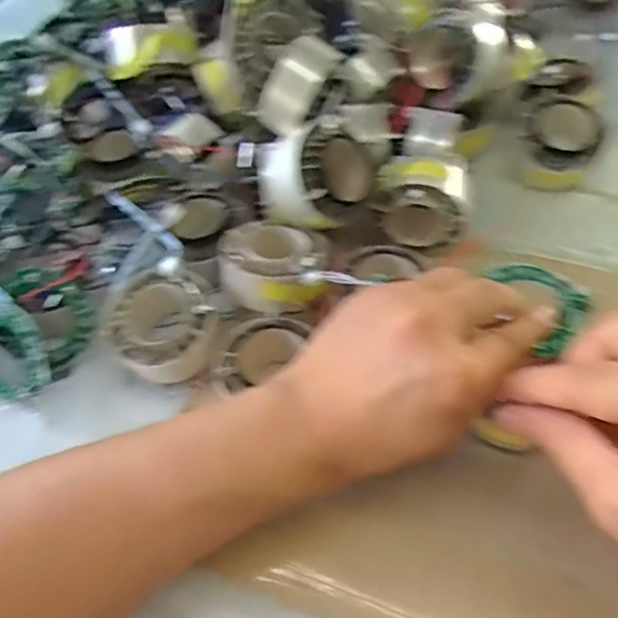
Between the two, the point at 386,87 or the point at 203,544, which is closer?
the point at 203,544

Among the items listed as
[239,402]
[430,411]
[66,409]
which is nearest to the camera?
[430,411]

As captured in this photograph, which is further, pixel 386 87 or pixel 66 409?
pixel 386 87

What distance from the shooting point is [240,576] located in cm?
31.6

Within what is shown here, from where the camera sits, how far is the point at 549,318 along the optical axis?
1.040 feet

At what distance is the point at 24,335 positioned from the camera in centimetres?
35.3

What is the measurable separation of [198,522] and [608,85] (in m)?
0.491

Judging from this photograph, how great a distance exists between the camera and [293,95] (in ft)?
1.300

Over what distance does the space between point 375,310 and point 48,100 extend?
1.119 ft

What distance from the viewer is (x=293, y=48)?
0.392 m

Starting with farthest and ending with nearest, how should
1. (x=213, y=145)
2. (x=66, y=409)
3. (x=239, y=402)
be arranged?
(x=213, y=145), (x=66, y=409), (x=239, y=402)

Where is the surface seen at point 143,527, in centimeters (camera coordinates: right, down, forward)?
(-7.3, 9.7, 26.6)

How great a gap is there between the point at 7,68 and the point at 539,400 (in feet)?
1.821

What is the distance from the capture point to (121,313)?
372mm

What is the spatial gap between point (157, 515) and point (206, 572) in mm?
64

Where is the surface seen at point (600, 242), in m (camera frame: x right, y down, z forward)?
(0.207, -0.047, 0.425)

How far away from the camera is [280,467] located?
0.279 metres

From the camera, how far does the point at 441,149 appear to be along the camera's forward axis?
15.92 inches

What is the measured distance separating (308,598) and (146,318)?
0.187m

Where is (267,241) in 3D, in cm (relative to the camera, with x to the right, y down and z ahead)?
(-2.7, -4.4, 38.6)

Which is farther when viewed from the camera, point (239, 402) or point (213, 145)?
point (213, 145)

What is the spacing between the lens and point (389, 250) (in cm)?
39.1

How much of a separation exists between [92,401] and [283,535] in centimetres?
14.6
